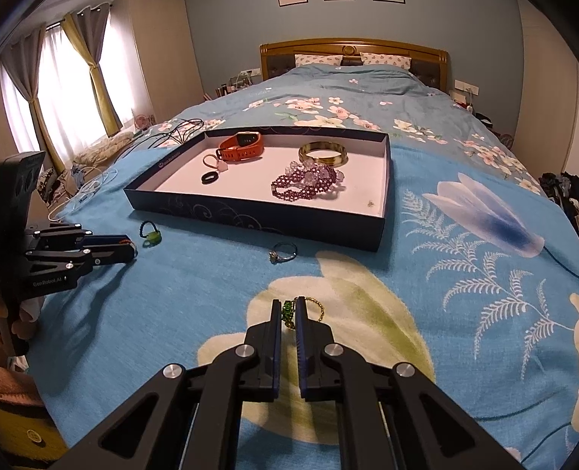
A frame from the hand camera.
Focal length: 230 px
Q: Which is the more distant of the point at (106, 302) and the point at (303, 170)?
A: The point at (303, 170)
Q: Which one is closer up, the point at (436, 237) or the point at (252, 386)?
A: The point at (252, 386)
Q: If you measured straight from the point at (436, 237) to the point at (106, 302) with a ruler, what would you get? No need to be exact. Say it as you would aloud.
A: Twenty-nine centimetres
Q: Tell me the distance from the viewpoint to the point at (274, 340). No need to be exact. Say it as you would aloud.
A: Eight centimetres
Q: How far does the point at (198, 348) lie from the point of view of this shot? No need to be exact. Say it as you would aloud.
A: Twelve centimetres
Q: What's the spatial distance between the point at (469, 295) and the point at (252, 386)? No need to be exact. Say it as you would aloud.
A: Fifteen centimetres
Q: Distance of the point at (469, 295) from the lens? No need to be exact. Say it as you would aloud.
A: Twelve centimetres
